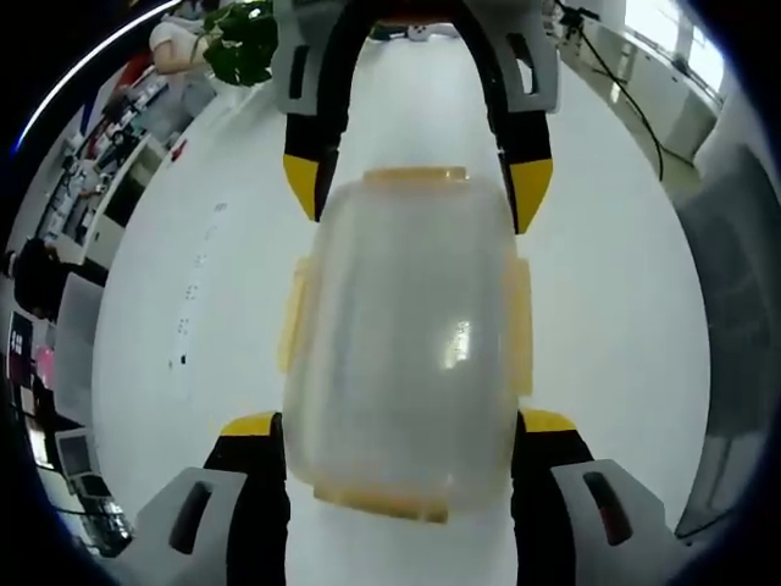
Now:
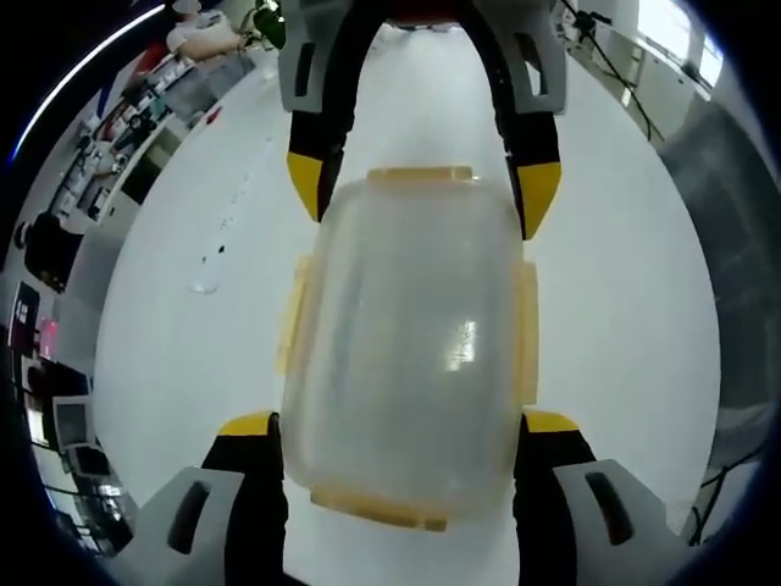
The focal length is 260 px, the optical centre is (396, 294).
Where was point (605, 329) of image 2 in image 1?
hidden
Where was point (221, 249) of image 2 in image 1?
[183, 357]
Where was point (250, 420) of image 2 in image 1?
on the gripper
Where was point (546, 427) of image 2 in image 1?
on the gripper
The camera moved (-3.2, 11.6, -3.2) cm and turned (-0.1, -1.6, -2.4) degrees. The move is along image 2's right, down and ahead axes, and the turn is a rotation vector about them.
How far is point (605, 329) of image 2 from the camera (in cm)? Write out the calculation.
Same point in image 1: hidden, so can't triangulate
Depth by eye ≈ 15.0 cm
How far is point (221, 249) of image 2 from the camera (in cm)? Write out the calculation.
Same point in image 1: (183, 357)
Lens distortion: too large to triangulate
Depth by eye ≈ 25.6 cm
